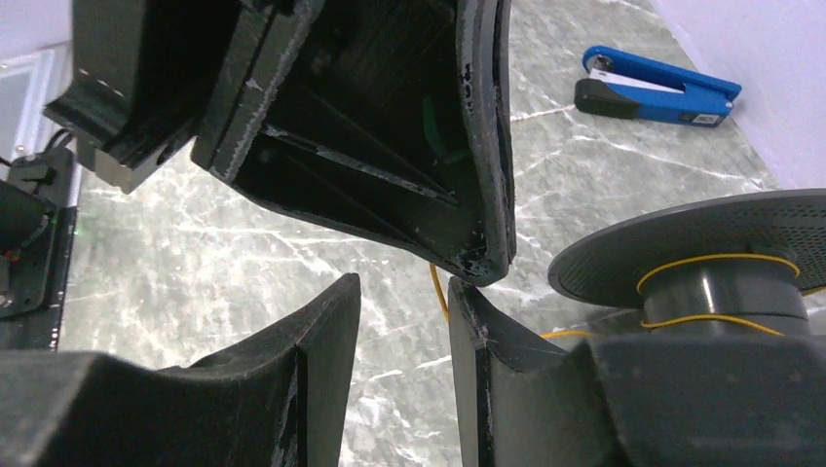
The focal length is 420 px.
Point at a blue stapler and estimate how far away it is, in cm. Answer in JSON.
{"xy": [632, 88], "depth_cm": 42.7}
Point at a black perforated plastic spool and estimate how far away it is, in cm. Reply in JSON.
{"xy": [769, 223], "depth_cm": 20.8}
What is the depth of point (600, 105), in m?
0.435
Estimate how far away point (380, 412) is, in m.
0.348
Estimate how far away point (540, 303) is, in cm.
37.2
